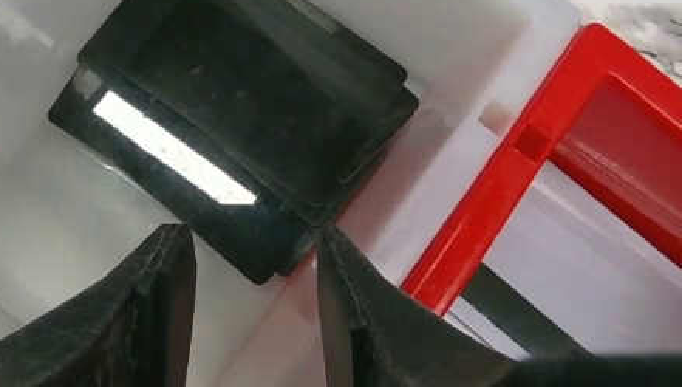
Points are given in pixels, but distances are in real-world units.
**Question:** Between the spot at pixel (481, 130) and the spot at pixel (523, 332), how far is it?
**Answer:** 8.7 cm

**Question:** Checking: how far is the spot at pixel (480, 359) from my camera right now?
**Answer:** 7.9 cm

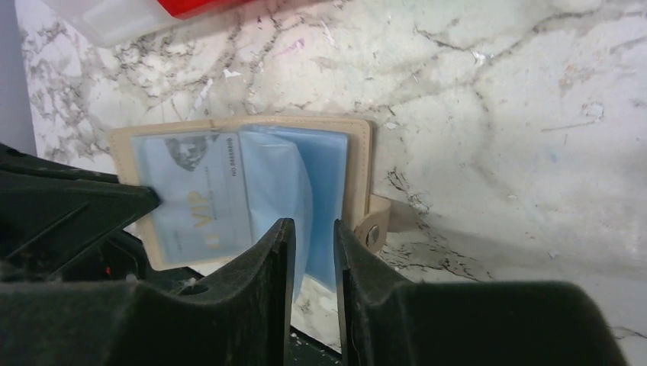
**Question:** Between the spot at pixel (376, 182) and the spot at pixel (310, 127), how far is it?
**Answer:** 5.1 cm

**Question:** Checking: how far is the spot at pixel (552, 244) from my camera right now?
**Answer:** 13.8 cm

